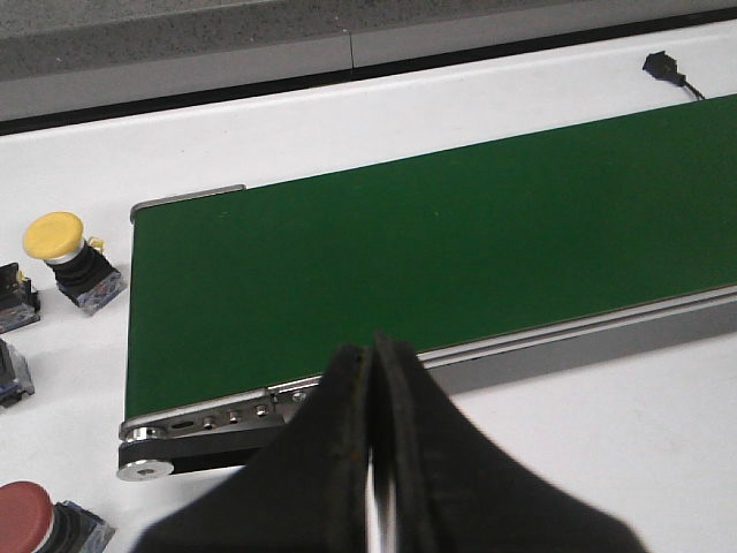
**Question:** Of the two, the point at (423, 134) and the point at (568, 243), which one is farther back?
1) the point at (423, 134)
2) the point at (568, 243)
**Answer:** 1) the point at (423, 134)

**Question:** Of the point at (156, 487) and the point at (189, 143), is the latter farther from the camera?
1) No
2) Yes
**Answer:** 2) Yes

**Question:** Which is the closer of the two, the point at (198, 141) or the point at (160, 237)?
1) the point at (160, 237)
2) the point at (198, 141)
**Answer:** 1) the point at (160, 237)

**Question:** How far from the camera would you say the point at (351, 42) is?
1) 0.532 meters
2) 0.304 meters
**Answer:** 1) 0.532 meters

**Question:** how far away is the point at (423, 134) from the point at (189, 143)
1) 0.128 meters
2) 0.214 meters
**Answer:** 2) 0.214 meters

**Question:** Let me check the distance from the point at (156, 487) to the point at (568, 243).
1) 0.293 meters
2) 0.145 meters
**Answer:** 1) 0.293 meters

